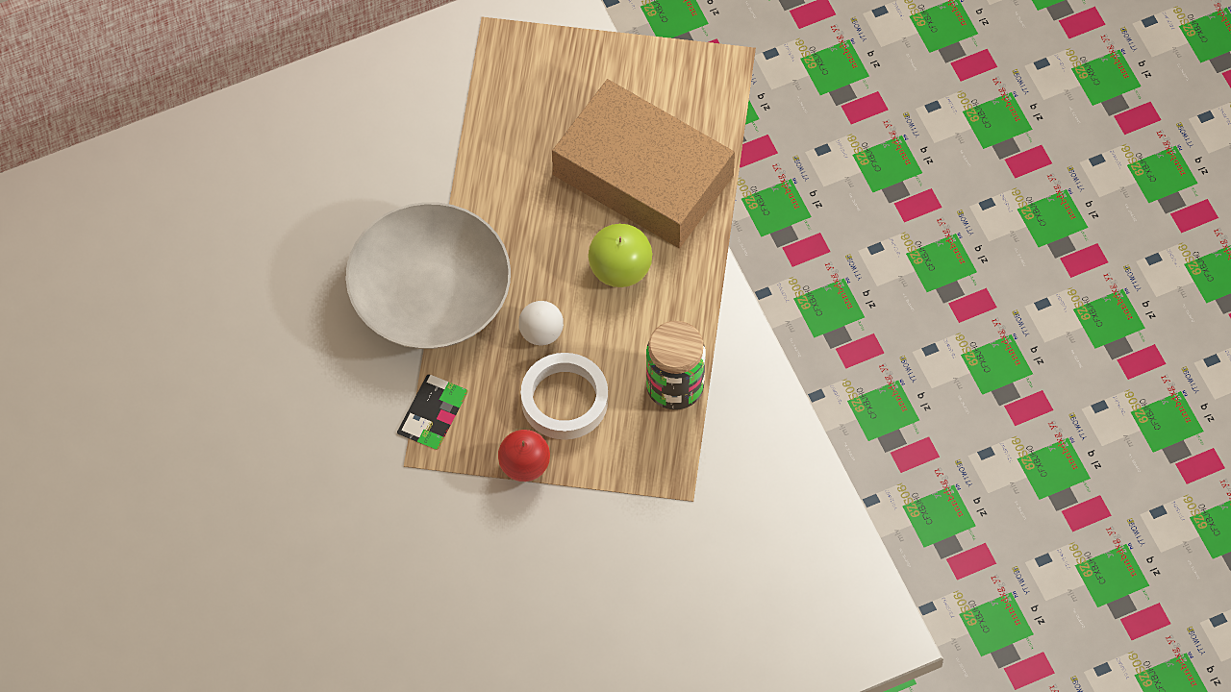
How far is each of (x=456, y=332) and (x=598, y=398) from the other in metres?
0.19

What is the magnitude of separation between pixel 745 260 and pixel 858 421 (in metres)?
0.29

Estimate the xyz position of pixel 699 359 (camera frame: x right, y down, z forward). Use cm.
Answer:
(9.8, 1.6, 463.6)

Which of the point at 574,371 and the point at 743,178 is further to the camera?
the point at 743,178

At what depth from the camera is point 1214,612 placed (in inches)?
210.80

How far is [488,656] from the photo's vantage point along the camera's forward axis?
15.027ft

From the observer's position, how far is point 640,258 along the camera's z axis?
15.560ft

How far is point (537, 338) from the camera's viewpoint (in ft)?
15.49

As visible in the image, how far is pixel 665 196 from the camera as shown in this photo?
188.10 inches

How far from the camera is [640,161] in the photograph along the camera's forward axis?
4799 millimetres

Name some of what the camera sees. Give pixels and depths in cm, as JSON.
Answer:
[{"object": "ball", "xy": [540, 323], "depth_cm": 471.5}, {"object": "jar", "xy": [675, 365], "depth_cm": 462.3}]

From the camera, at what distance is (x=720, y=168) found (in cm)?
479.5

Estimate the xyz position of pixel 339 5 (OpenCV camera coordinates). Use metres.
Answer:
(-0.348, -0.429, 5.028)

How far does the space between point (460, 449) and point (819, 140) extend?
46.00 inches

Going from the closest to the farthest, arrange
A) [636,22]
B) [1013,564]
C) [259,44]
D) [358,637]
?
[358,637] < [259,44] < [1013,564] < [636,22]

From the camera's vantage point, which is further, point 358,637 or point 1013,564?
point 1013,564

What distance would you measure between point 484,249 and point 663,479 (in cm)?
36.2

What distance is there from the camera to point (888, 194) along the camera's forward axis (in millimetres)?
5643
